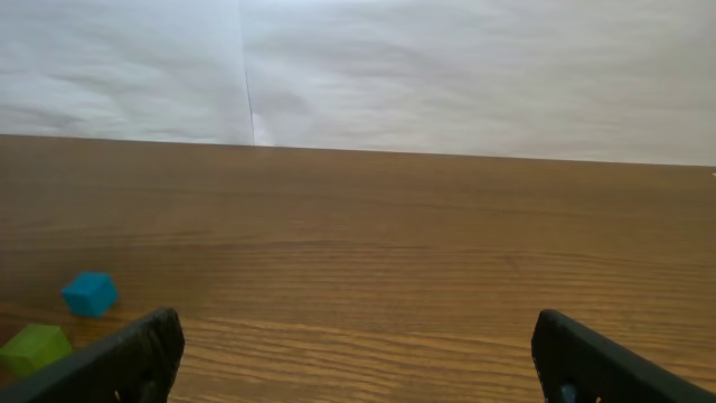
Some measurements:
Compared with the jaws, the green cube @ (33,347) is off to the left.
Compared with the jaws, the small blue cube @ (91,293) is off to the left.
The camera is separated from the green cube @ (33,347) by 10.2 inches.
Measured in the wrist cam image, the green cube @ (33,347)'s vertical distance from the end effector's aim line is 5.4 inches down.
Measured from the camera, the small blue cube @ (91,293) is 12.1 inches away.
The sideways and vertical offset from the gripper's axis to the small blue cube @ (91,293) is 9.0 inches left and 5.4 inches down.
